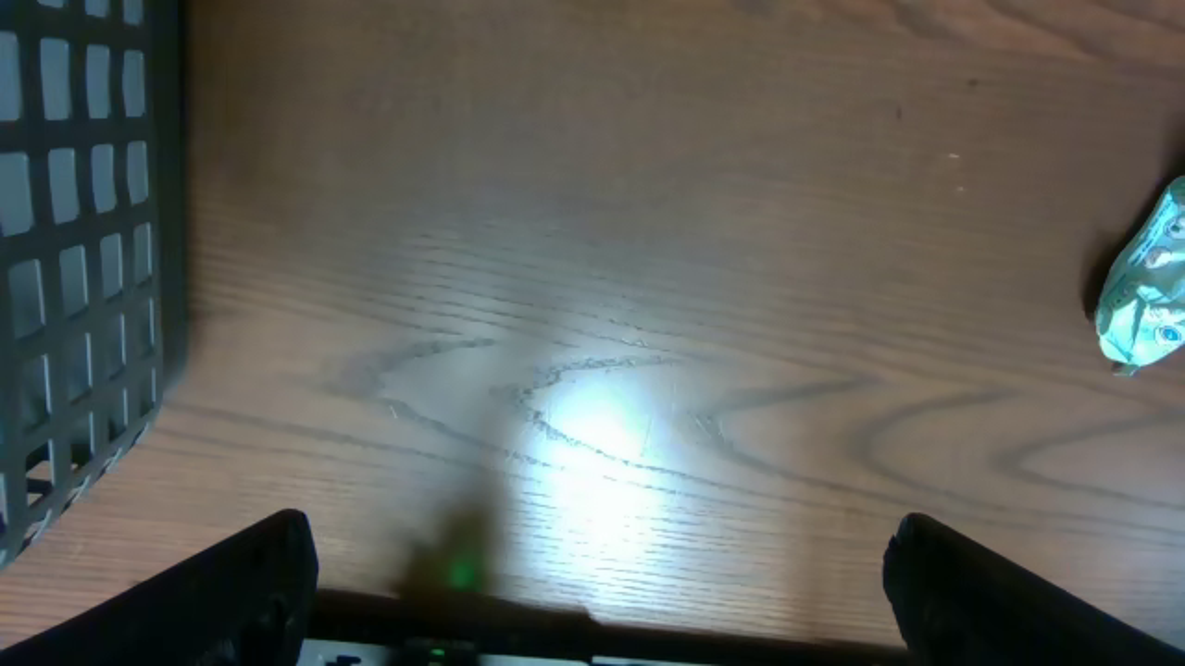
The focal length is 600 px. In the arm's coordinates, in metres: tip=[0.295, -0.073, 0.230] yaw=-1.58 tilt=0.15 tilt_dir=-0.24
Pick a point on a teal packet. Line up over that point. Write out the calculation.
Teal packet: pixel (1141, 304)
Where the gripper would land: (580, 259)
Gap right in the image ≈ 0.282 m
Gap up in the image ≈ -0.013 m
Image right, in the arm's axes = (cos(yaw), sin(yaw)) = (cos(-1.58), sin(-1.58)) = (-0.009, -1.000)
Image up, in the arm's axes = (-sin(yaw), cos(yaw)) = (1.000, -0.009)
Move = gap right × image right + gap up × image up = 0.282 × (-0.009, -1.000) + (-0.013) × (1.000, -0.009) = (-0.016, -0.282) m
New position = tip + move = (0.295, -0.073) + (-0.016, -0.282) = (0.279, -0.355) m
Length of the move = √((-0.016)² + (-0.282)²) = 0.282 m
Already lined up (within 0.02 m)? 0.282 ≥ 0.02, so no
